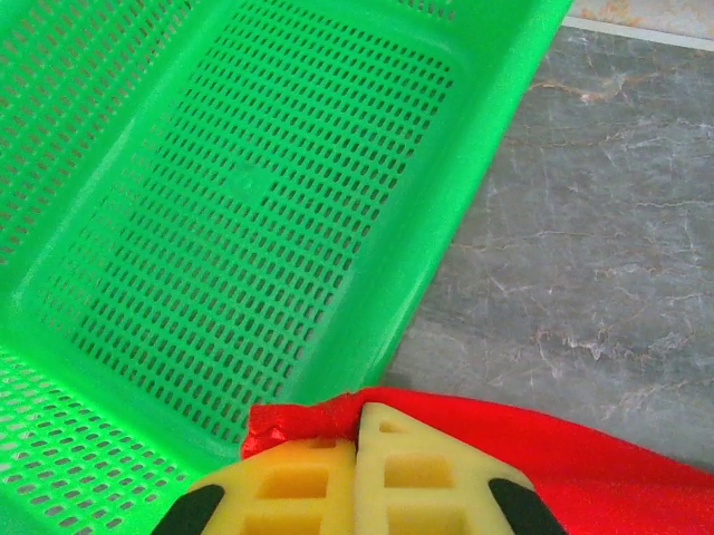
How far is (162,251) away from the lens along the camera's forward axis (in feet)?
0.893

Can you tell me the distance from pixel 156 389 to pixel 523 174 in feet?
0.838

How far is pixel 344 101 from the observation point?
28.9 cm

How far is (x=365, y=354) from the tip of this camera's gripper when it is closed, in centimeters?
6.0

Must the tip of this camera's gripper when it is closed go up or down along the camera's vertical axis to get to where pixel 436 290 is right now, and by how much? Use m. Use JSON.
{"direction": "up", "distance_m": 0.022}

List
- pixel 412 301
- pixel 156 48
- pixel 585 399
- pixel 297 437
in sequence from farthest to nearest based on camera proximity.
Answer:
pixel 156 48
pixel 585 399
pixel 412 301
pixel 297 437

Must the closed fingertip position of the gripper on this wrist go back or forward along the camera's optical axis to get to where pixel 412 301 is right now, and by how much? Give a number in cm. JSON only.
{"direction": "forward", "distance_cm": 6.5}

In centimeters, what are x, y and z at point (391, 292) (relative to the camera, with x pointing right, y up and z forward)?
(1.4, -0.9, 16.0)

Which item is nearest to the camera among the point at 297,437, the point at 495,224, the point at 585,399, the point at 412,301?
the point at 297,437

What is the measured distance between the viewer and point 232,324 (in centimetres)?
25.4

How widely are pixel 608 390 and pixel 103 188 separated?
33.0cm

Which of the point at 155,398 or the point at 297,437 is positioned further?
the point at 155,398

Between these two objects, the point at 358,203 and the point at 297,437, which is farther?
the point at 358,203

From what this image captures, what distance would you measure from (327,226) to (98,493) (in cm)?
17.3

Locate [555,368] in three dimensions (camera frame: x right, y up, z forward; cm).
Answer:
(11.3, -5.5, 24.2)

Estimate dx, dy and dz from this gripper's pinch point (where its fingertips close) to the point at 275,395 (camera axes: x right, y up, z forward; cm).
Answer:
(-4.4, -3.6, 15.1)

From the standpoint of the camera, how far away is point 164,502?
0.195 meters

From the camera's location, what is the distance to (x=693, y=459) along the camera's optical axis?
0.738 ft

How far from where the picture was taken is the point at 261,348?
25.5 centimetres

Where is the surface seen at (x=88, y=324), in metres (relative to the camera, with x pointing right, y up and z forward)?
(-0.158, -0.034, 0.261)

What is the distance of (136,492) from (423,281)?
0.159 metres

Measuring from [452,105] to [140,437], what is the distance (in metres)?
0.269

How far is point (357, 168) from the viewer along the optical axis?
0.906ft

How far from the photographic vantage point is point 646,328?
0.244m

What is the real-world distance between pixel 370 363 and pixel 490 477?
0.089m

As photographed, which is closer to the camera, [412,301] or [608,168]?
[412,301]

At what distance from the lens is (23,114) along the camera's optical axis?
245mm
